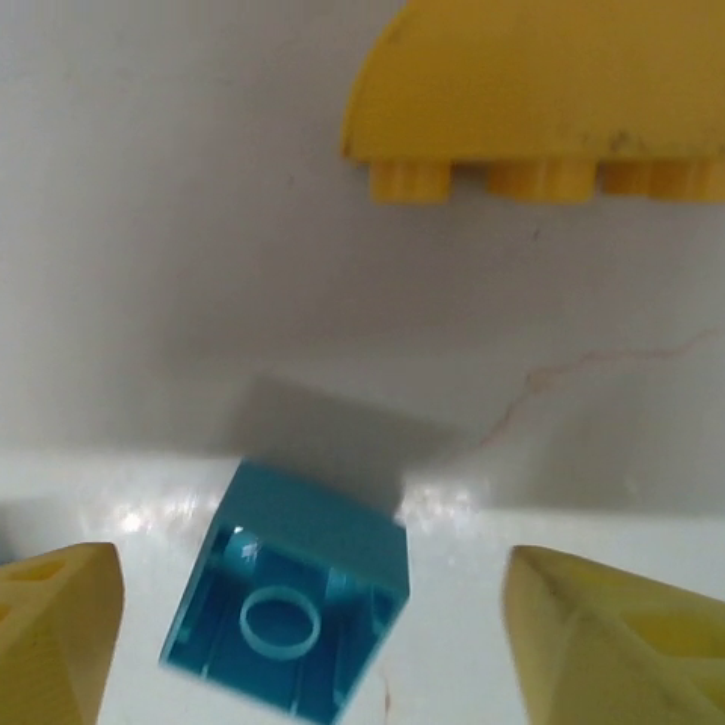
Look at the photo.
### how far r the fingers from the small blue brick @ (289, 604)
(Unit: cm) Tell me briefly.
Something like 1.0 centimetres.

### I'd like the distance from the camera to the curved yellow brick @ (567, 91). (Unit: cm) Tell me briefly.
Roughly 5.8 centimetres.

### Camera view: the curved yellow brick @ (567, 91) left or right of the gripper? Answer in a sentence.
The answer is right.

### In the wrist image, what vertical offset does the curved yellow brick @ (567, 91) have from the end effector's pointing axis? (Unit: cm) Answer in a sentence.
Moving 7.0 centimetres up aligns it.

